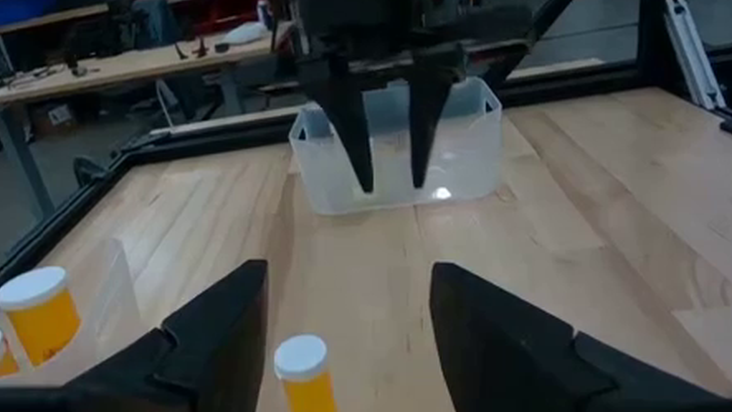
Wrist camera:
Which of these two is further from the camera: pixel (199, 60), pixel (228, 88)?
Answer:
pixel (228, 88)
Which sits in front relative to the camera, pixel (215, 148) or pixel (185, 268)?
Answer:
pixel (185, 268)
What's the distance from my viewpoint to pixel (4, 217)? Use metres. Digits only.
Answer:
2.97
Which sits further from the lens, pixel (171, 263) or pixel (598, 90)?
Answer:
pixel (598, 90)
how far apart pixel (171, 263) and pixel (199, 60)
Use metres. Digits only.
Answer:
1.84
Any idea how far pixel (228, 88) is from pixel (4, 217)? Use metres. Digits only.
Answer:
1.71
